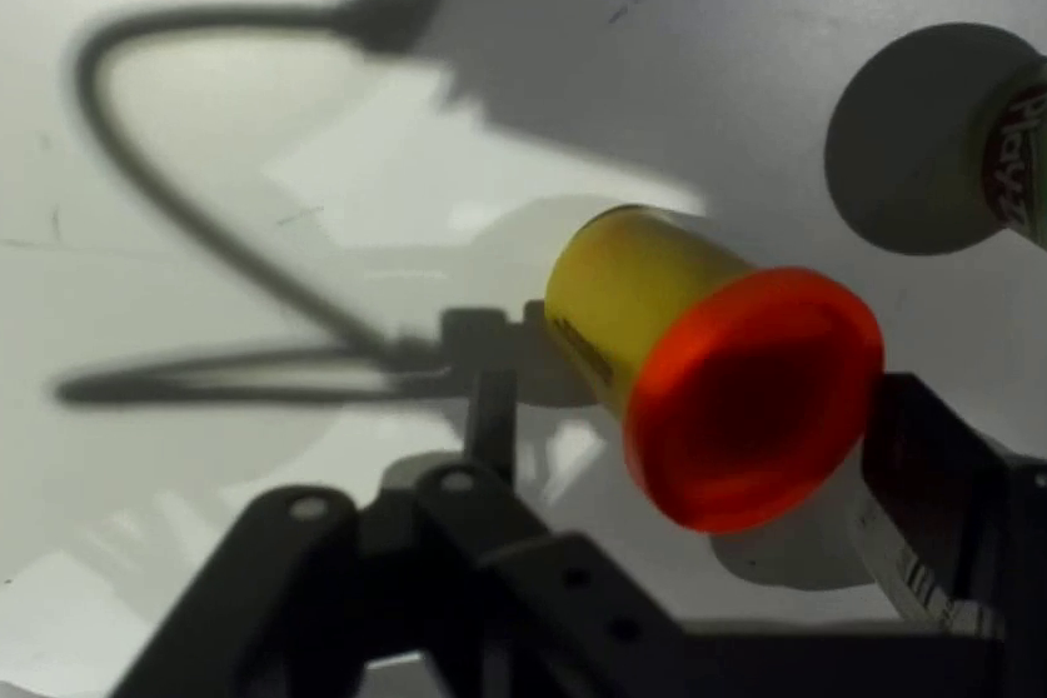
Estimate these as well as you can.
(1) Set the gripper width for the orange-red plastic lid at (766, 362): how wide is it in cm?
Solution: 4.8 cm
